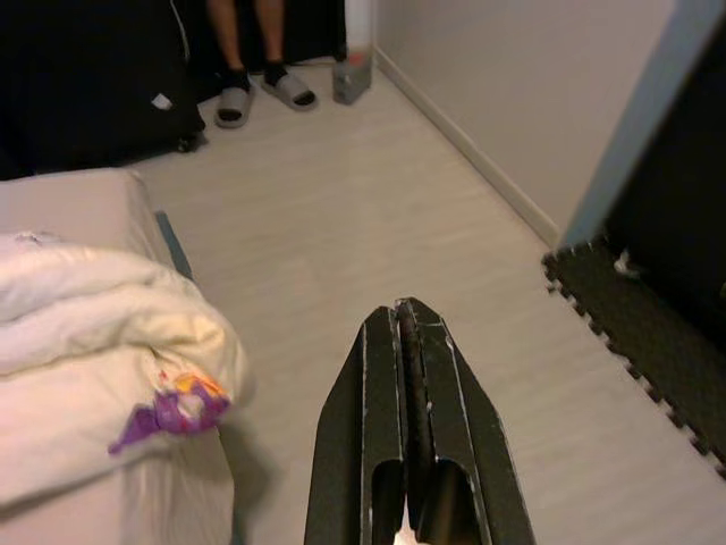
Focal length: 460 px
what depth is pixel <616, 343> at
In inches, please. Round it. approximately 40 in
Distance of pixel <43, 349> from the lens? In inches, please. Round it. approximately 19 in
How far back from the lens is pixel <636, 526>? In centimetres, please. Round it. approximately 81 cm
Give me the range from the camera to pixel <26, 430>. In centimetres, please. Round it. approximately 44 cm
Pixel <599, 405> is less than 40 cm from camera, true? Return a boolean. false
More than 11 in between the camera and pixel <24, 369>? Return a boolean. true
